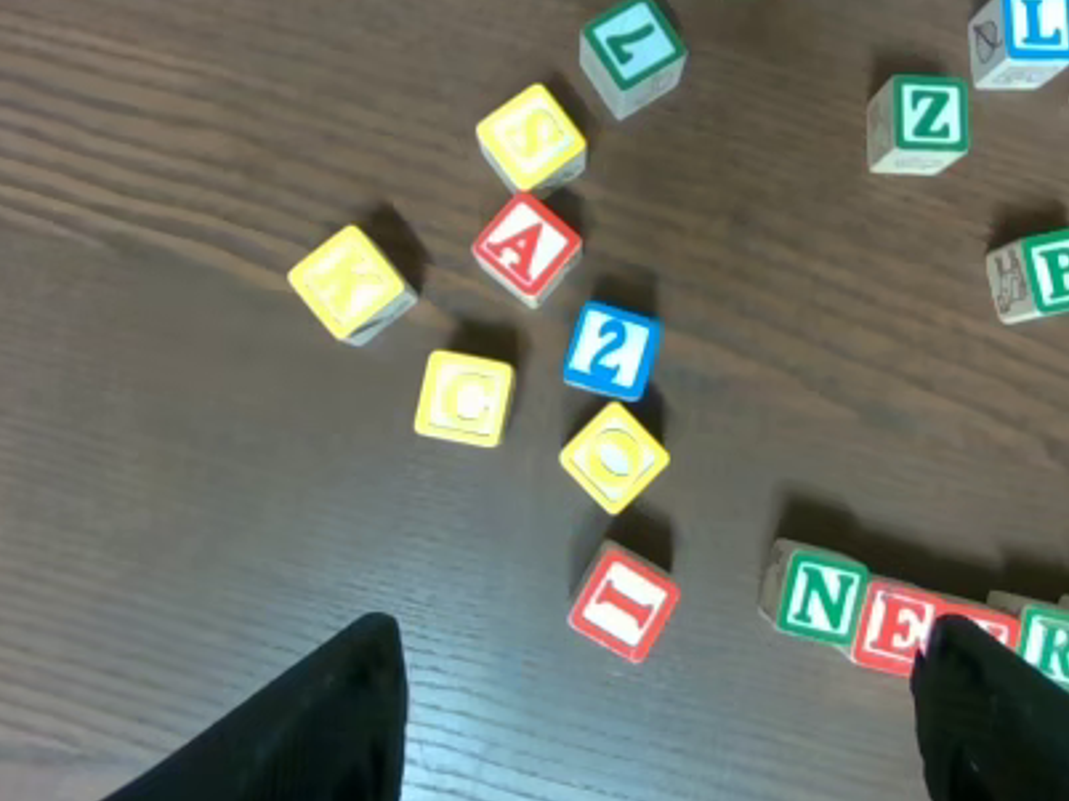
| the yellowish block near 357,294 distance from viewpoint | 30.4 centimeters. |
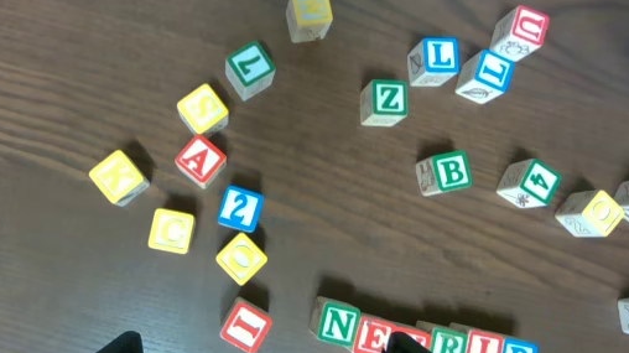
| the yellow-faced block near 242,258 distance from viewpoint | 30.7 centimeters. |
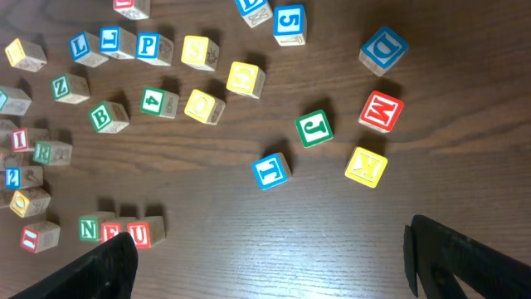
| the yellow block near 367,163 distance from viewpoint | 25.1 centimeters. |
